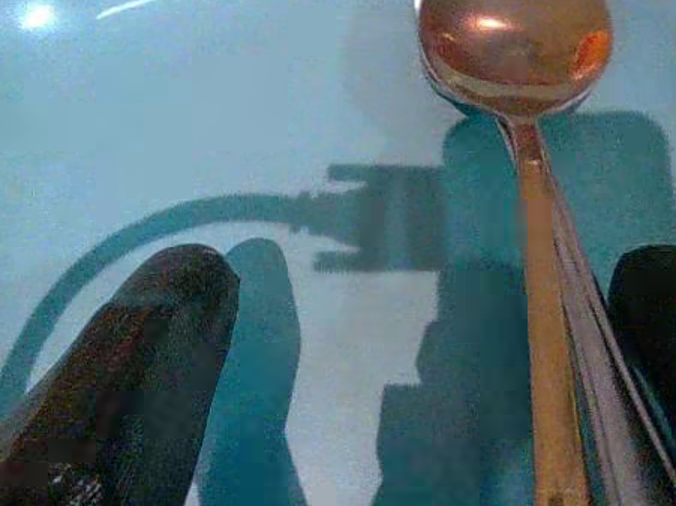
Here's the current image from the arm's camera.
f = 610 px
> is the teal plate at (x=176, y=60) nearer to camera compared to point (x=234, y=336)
No
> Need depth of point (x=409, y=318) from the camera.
11.1 cm
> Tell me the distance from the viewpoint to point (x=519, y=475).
9.9 cm
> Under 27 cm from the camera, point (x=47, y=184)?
Yes
